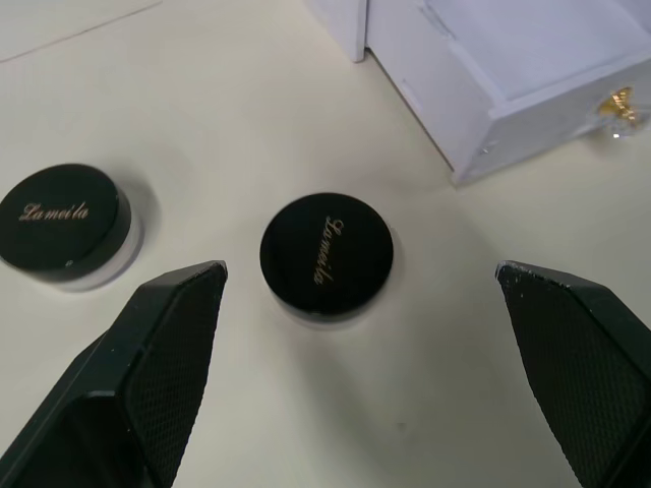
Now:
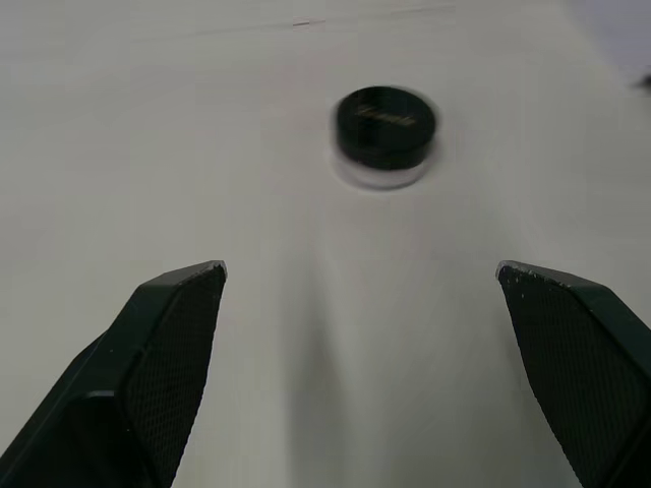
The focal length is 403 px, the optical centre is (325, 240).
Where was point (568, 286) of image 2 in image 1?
on the gripper
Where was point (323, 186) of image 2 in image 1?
[40, 294]
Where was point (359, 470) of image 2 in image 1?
out of view
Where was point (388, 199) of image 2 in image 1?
[110, 289]
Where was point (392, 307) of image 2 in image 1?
hidden
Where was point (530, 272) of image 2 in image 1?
on the gripper
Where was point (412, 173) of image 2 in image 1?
[125, 254]
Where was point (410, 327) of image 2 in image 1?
hidden
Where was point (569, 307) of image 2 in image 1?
on the gripper
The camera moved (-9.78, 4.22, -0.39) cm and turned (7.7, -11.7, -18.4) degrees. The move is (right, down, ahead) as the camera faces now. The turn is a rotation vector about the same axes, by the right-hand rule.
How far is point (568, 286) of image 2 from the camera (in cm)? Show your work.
Match in image 1: it moves with the camera, so can't triangulate
Depth by eye: about 7.4 cm
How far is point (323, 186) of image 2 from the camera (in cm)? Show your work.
Match in image 1: (40, 294)
Lens distortion: small
Corrected for the turn = (40, 294) rotated by (-7.7, 11.7, 18.4) degrees = (136, 268)
Disparity in x = 136 - 323 = -187 px
Pixels from centre = 136 - 325 = -189 px
Depth = (focal length * move right - pixels from centre * move ahead) / disparity = (403 * (-9.78) - (-189) * (-0.39)) / (-187) = (-3941.34 - 73.71) / (-187) = -4015.05 / (-187) = 21.5 cm
